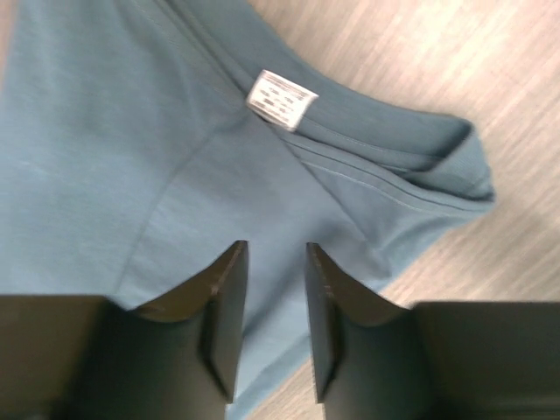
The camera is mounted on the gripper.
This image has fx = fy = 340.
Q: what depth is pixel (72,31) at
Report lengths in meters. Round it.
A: 0.15 meters
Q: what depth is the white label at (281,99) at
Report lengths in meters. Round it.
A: 0.17 meters
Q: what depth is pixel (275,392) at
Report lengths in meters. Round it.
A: 0.28 meters
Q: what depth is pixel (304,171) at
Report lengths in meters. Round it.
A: 0.17 meters
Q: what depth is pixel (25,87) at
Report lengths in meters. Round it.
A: 0.16 meters
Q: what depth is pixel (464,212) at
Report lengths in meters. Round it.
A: 0.17 meters
